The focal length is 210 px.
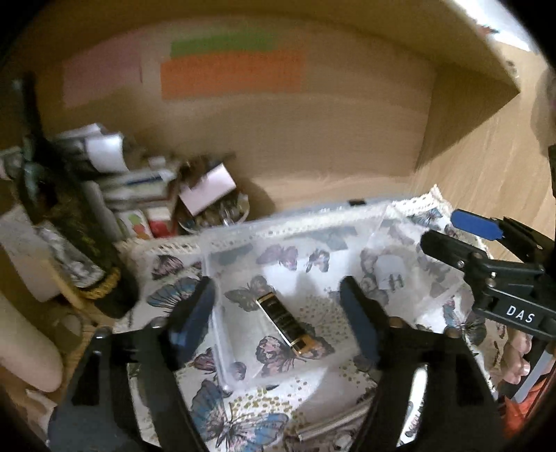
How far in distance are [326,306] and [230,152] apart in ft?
0.851

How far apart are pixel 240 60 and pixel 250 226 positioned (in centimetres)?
23.0

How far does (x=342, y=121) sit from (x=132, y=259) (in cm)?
39.0

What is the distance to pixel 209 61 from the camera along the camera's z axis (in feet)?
0.715

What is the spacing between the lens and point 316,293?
0.807 ft

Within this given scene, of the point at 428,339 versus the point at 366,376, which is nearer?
the point at 428,339

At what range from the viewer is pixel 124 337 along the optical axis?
64 mm

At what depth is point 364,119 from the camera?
33.4 cm

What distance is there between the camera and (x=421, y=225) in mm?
360

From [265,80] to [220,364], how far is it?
1.094 ft

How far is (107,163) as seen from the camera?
0.162 m

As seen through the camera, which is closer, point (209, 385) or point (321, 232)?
point (209, 385)

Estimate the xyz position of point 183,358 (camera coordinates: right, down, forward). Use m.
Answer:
(-0.039, 0.056, 0.070)

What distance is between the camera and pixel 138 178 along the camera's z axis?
0.197 metres

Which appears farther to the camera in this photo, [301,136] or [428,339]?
[301,136]

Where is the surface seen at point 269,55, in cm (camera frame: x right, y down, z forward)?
(-1.3, -24.0, 23.3)

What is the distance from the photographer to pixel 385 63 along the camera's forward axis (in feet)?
0.868

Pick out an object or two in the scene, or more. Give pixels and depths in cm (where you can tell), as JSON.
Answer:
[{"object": "black-and-gold lipstick", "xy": [283, 323], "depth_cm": 20.2}, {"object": "clear plastic tray", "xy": [278, 229]}, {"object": "dark bottle", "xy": [70, 243]}]
